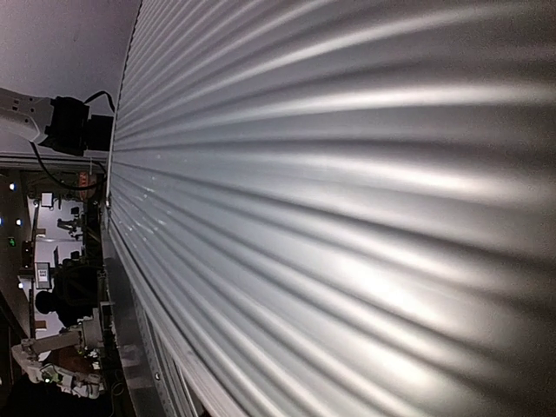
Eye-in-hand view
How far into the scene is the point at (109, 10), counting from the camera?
437 mm.
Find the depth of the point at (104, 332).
739 mm.
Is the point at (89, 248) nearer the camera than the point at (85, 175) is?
No.
